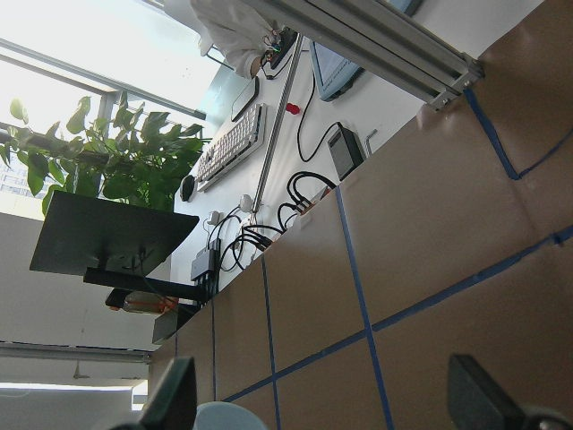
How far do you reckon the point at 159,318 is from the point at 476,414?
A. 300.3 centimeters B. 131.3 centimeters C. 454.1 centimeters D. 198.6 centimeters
B
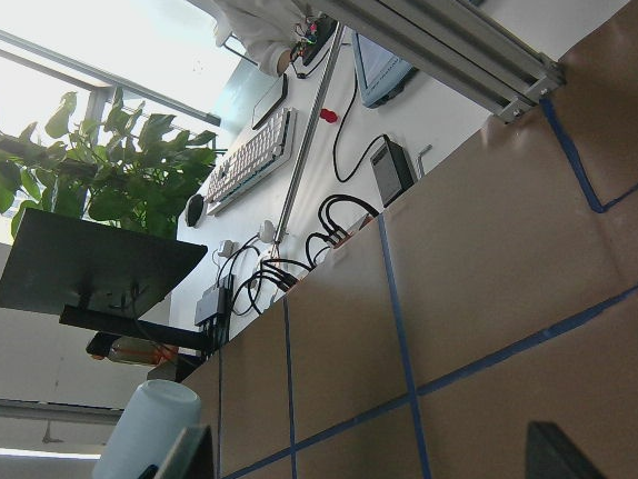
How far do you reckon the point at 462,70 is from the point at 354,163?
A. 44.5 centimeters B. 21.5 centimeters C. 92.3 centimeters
A
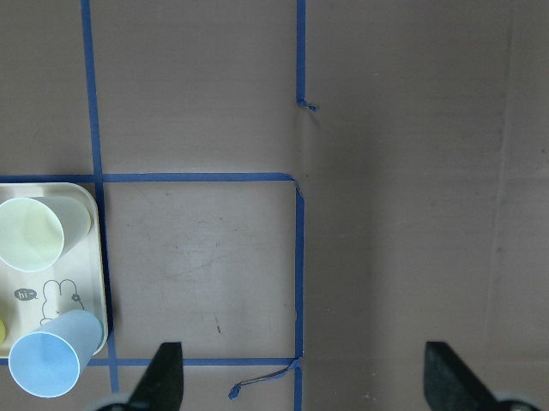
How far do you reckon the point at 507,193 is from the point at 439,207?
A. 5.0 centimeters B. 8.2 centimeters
B
